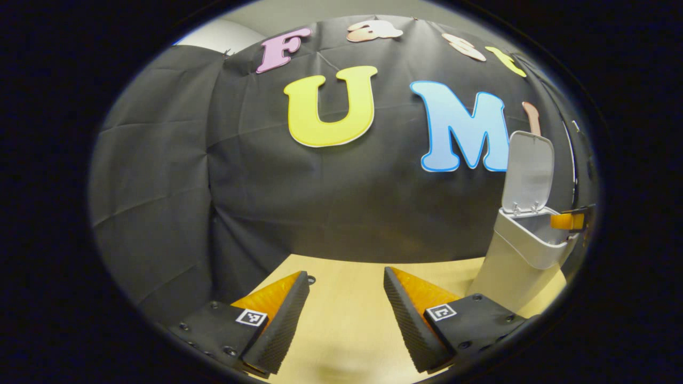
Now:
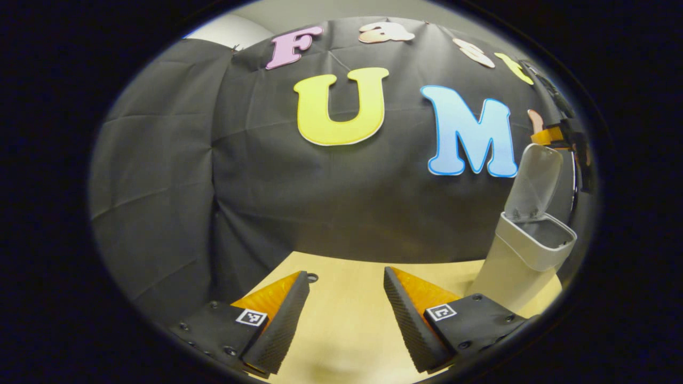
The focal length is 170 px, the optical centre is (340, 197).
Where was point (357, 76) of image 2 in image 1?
[345, 75]
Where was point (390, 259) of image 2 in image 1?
[389, 259]
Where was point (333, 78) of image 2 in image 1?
[322, 78]
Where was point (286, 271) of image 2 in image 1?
[286, 272]
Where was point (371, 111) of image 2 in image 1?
[361, 109]
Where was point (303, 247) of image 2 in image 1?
[301, 249]
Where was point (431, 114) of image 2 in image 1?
[422, 110]
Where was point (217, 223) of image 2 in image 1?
[216, 228]
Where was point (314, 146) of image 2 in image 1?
[305, 148]
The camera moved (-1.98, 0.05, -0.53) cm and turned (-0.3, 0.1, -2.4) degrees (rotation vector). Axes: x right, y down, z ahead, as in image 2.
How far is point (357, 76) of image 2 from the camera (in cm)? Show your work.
Match in image 1: (345, 75)
Lens distortion: too large to triangulate
Estimated depth ≈ 46.4 cm
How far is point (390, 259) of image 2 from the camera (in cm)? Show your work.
Match in image 1: (389, 259)
Lens distortion: too large to triangulate
Estimated depth ≈ 59.5 cm
